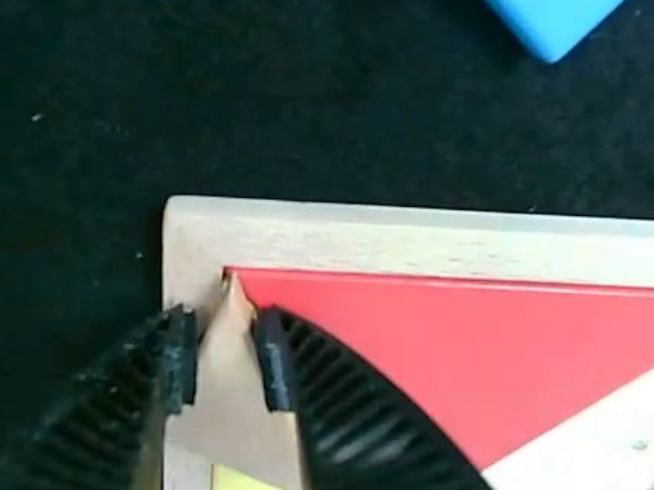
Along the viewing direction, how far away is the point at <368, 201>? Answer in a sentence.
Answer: I'd say 4.9 inches.
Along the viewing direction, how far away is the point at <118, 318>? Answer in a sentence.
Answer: I'd say 5.1 inches.
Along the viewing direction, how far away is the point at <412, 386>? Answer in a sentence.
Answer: I'd say 5.3 inches.
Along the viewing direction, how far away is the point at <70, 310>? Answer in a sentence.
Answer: I'd say 5.0 inches.
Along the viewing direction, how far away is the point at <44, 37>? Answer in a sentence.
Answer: I'd say 4.1 inches.
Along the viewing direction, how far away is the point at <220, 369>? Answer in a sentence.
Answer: I'd say 4.8 inches.
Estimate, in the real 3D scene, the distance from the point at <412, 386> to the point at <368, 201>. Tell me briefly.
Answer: 1.5 inches
